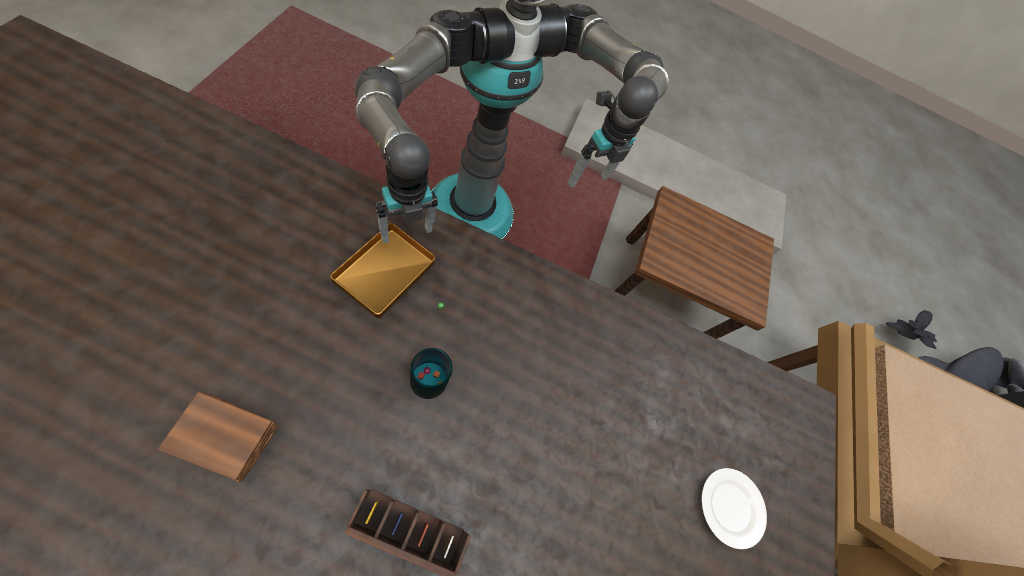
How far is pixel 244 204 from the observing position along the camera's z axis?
3.683ft

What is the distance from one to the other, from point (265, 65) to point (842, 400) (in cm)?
310.4

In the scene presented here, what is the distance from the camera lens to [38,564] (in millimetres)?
761

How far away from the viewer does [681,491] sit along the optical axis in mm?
1070

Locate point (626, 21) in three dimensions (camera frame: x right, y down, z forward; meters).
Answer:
(0.862, -2.006, 3.231)

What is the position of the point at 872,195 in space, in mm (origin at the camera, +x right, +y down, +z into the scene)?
(2544, -653, 3029)

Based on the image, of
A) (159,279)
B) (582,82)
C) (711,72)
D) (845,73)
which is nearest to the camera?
(159,279)

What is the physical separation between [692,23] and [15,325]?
416.1 cm

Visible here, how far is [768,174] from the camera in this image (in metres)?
2.870

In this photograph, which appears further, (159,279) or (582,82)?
(582,82)

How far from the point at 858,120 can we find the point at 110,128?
4.498 metres

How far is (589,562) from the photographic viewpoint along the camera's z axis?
958 mm

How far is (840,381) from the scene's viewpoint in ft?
5.426

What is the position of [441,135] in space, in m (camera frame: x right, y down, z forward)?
(-0.389, -0.841, 2.366)

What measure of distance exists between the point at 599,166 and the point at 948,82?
12.070 ft

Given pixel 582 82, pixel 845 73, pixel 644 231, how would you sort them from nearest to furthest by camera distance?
pixel 644 231, pixel 582 82, pixel 845 73

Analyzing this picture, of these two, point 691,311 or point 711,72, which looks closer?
point 691,311

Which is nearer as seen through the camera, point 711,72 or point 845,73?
point 711,72

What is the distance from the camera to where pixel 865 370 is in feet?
4.935

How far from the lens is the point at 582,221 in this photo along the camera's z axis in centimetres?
234.0

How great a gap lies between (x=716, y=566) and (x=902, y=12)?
4.624 meters

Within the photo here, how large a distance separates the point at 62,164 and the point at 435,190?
1066 mm

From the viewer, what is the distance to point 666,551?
3.294 ft
